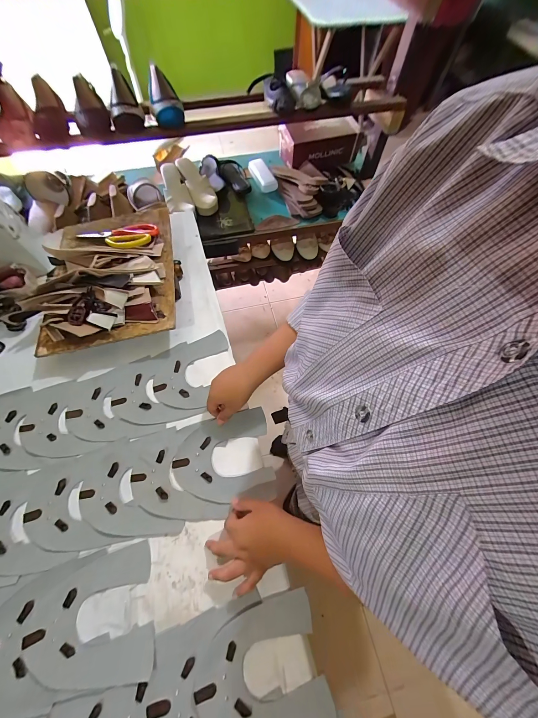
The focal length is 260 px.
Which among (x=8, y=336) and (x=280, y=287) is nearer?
(x=8, y=336)

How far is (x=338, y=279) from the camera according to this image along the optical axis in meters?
0.221

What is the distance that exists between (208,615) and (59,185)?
1.299 metres

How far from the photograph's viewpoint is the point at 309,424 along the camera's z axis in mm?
277

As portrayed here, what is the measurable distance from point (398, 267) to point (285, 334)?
0.245 m

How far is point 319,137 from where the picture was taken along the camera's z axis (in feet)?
3.145

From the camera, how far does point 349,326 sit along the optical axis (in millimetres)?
208

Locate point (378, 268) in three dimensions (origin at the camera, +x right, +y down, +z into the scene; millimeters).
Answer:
(80, -66, 192)

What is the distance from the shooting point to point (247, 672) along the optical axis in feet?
1.128

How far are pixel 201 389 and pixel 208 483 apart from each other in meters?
0.166

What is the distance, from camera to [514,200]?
13.4 cm

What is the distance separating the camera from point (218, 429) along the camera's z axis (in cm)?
46.8

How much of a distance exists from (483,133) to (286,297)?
141.0 centimetres

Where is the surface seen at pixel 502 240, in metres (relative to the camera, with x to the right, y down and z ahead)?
(0.123, -0.062, 0.138)

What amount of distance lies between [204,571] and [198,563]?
1.4cm

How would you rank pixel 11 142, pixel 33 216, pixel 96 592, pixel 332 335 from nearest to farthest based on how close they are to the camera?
pixel 332 335, pixel 96 592, pixel 11 142, pixel 33 216

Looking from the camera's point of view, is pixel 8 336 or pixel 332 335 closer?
pixel 332 335

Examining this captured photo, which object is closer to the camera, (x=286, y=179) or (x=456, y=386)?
(x=456, y=386)

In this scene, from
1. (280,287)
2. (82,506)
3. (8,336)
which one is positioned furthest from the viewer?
(280,287)

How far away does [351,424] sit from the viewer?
0.656 ft

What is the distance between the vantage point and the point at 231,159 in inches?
40.27

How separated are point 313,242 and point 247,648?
118.3 centimetres

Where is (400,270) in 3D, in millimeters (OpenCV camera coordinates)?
(90, -60, 178)
